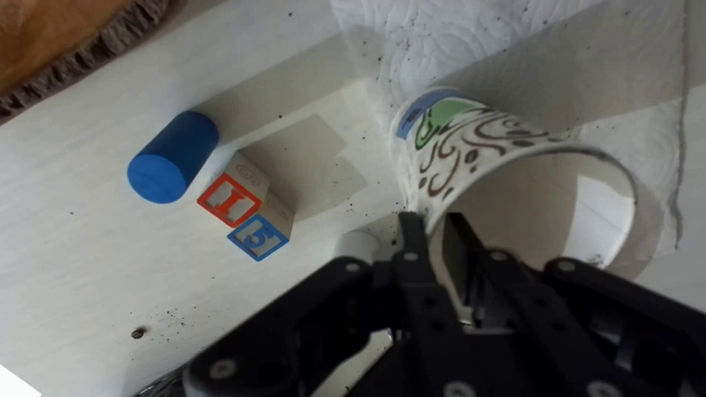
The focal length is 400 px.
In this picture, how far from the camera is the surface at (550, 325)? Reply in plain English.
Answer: The depth of the surface at (550, 325) is 90mm.
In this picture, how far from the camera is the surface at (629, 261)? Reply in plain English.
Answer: The depth of the surface at (629, 261) is 309mm.
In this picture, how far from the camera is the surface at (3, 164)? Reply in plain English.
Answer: The depth of the surface at (3, 164) is 261mm.
